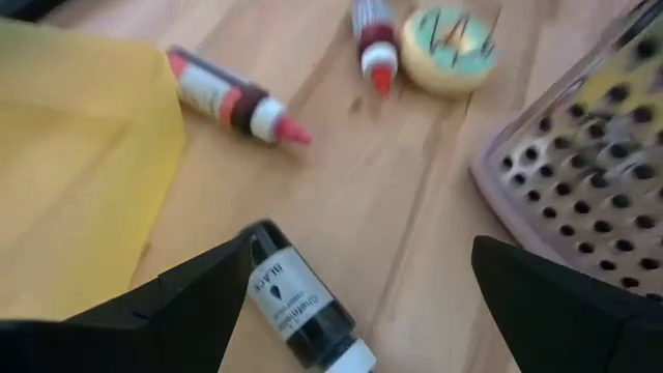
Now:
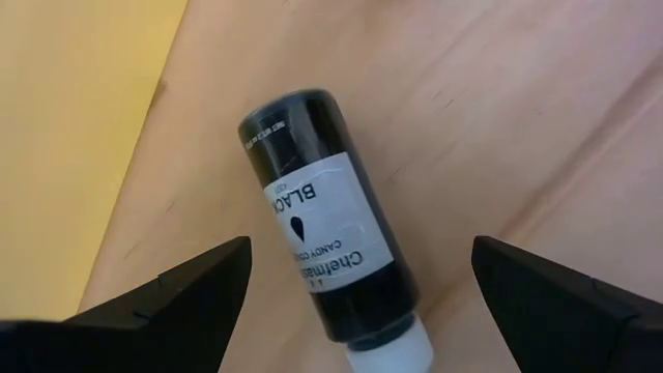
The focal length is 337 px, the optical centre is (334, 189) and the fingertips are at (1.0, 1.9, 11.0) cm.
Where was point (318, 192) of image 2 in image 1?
[282, 267]
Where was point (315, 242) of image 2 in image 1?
[288, 296]
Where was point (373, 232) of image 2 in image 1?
[319, 285]
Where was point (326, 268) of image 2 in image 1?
[298, 309]
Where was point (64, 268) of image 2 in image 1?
out of view
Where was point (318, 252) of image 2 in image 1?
[291, 301]
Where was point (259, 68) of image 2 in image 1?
[217, 223]
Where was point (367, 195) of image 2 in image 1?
[309, 267]
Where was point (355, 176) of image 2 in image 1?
[300, 257]
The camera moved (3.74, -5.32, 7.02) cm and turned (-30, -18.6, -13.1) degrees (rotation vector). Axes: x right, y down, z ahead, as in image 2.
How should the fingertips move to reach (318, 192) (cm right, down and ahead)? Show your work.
Match in image 1: (282, 267)
Lens distortion: small
With the camera's turn undone = (282, 267) rotated by (30, 18.6, 13.1) degrees = (398, 85)
Disparity in y = 85 − 192 = -107 px
Pixels from centre = 85 − 189 = -104 px
Depth = (focal length × move down − pixels from centre × move ahead) ÷ disparity = (337 × (-5.32) − (-104) × 7.02) ÷ (-107) = (-1792.84 − (-730.08)) ÷ (-107) = -1062.76 ÷ (-107) = 9.9 cm
Right of the camera = (x − centre x) × depth ÷ focal length = (318 − 334) × 9.9 ÷ 337 = -0.5 cm
Down from the camera = (y − centre y) × depth ÷ focal length = (192 − 189) × 9.9 ÷ 337 = 0.1 cm
From the fingertips = (right, down, depth) − fingertips = (-0.5, 0.1, 9.9) − (1.0, 1.9, 11.0) = (-1.5, -1.8, -1.1) cm
Between the fingers? no
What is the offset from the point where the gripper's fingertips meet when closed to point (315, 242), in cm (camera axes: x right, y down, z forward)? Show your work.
Match in image 1: (288, 296)
Lens distortion: small
With the camera's turn undone = (288, 296) rotated by (30, 18.6, 13.1) degrees = (398, 115)
Disparity in y = 115 − 242 = -127 px
Pixels from centre = 115 − 189 = -74 px
Depth = (focal length × move down − pixels from centre × move ahead) ÷ disparity = (337 × (-5.32) − (-74) × 7.02) ÷ (-127) = (-1792.84 − (-519.48)) ÷ (-127) = -1273.36 ÷ (-127) = 10.0 cm
Right of the camera = (x − centre x) × depth ÷ focal length = (315 − 334) × 10.0 ÷ 337 = -0.6 cm
Down from the camera = (y − centre y) × depth ÷ focal length = (242 − 189) × 10.0 ÷ 337 = 1.6 cm
From the fingertips = (right, down, depth) − fingertips = (-0.6, 1.6, 10.0) − (1.0, 1.9, 11.0) = (-1.6, -0.3, -1.0) cm
Between the fingers? yes
